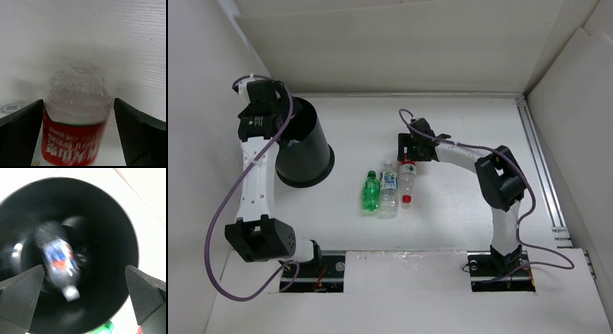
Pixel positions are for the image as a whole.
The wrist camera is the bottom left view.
> How much distance separates the camera from the bin at (x=116, y=233)? [m]
about 0.251 m
> Give the depth of the blurred blue-red bottle at (x=59, y=261) relative to the camera. [m]
about 0.296 m
> Depth reading at the surface at (x=109, y=193)? [m]
about 0.489 m
